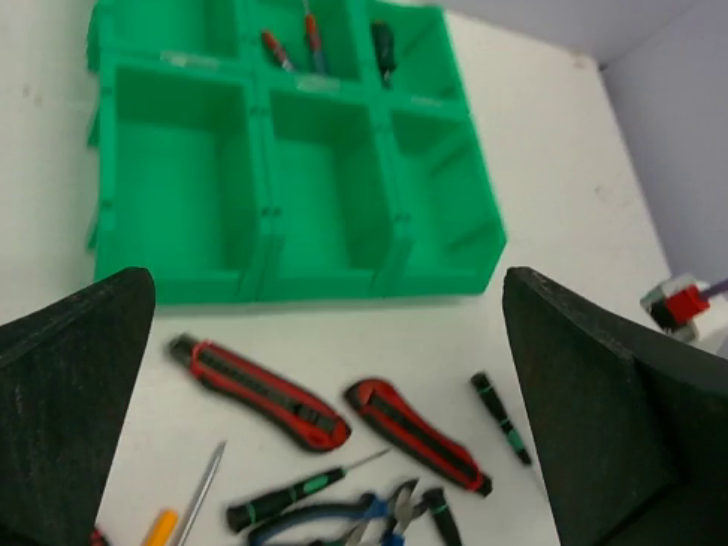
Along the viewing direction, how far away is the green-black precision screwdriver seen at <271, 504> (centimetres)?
41.3
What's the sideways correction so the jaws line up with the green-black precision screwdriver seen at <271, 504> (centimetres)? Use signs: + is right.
-5.0
